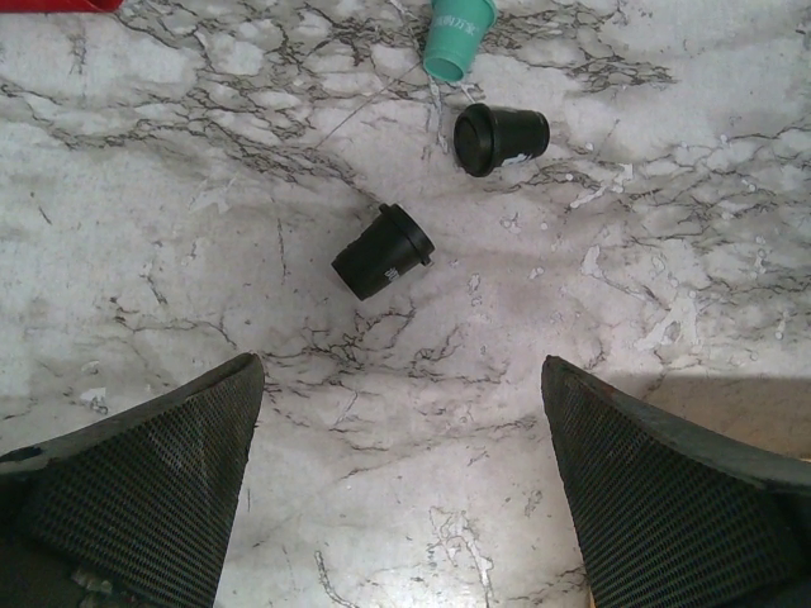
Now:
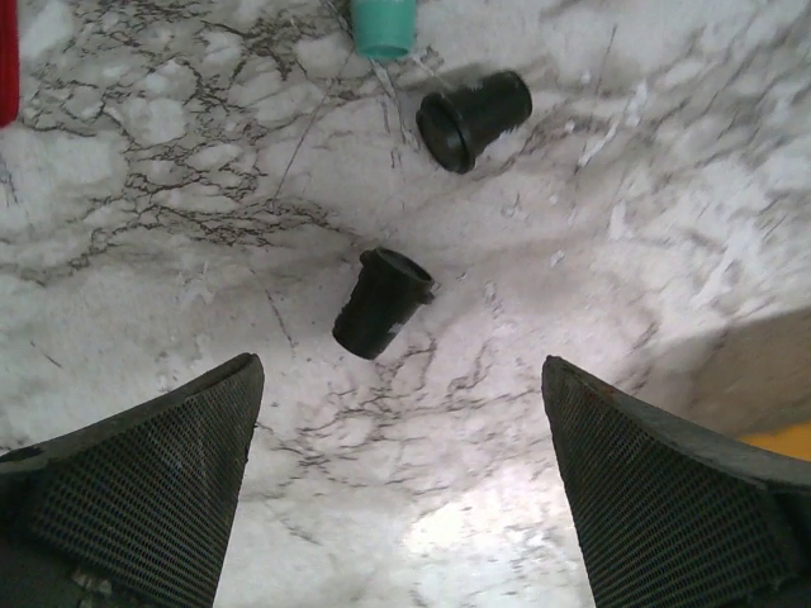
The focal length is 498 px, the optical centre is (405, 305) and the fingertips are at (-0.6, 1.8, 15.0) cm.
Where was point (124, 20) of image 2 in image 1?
out of view
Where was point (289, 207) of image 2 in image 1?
[325, 159]
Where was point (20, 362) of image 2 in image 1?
[11, 207]
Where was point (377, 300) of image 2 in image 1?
[384, 241]
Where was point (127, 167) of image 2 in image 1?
[195, 81]
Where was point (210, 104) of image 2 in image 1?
[288, 61]
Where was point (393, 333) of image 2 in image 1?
[387, 279]
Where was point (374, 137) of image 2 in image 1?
[414, 131]
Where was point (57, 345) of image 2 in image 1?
[57, 203]
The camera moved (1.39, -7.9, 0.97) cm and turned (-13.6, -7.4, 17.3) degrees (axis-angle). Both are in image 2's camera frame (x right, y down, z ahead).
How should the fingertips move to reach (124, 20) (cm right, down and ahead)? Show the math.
In image 1: out of view, so can't triangulate
Depth ≈ 23.4 cm
Right of the camera ≈ -13.4 cm
Down from the camera ≈ -13.6 cm
Offset = (right, down, depth) − fingertips = (-13.4, -13.6, 23.4) − (-0.6, 1.8, 15.0) = (-12.8, -15.4, 8.4) cm
If I closed now, would that point be between the fingertips? no
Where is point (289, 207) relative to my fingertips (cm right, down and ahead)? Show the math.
In image 1: (325, 159)
Lens distortion: small
Without the rotation = (325, 159) rotated by (13.6, 7.4, -17.3) degrees = (323, 49)
Shift in y = 49 − 207 = -158 px
Pixels from centre = 49 − 305 = -256 px
Depth = (focal length × move down − pixels from centre × move ahead) ÷ shift = (498 × (-7.9) − (-256) × 0.97) ÷ (-158) = (-3934.2 − (-248.32)) ÷ (-158) = -3685.88 ÷ (-158) = 23.3 cm
Right of the camera = (x − centre x) × depth ÷ focal length = (289 − 405) × 23.3 ÷ 498 = -5.4 cm
Down from the camera = (y − centre y) × depth ÷ focal length = (207 − 305) × 23.3 ÷ 498 = -4.6 cm
Offset = (right, down, depth) − fingertips = (-5.4, -4.6, 23.3) − (-0.6, 1.8, 15.0) = (-4.8, -6.4, 8.3) cm
If I closed now, would that point be between the fingertips? no
